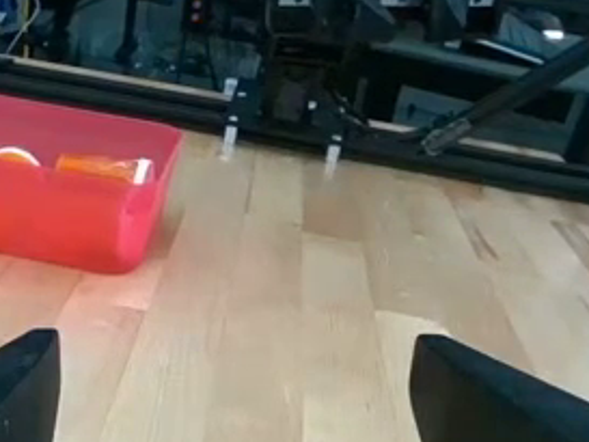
**Question:** Does the red bin near column 18, row 212 appear closer to the camera than pixel column 288, row 83 in this picture?
A: No B: Yes
**Answer:** B

**Question:** Is pixel column 93, row 374 out past 0.1 meters from the camera?
A: No B: Yes
**Answer:** B

**Question:** how far away is pixel column 367, row 374 from the camera in this shot
A: 1.146 meters B: 0.675 meters C: 0.398 meters D: 1.947 meters
**Answer:** C

**Question:** Straight-line distance, the red bin near column 18, row 212 to pixel column 134, row 162?
A: 0.118 meters B: 0.217 meters
**Answer:** A

**Question:** As seen in the photo, which lies farther from the camera: pixel column 117, row 378 or pixel column 197, row 95?
A: pixel column 117, row 378 B: pixel column 197, row 95
**Answer:** B

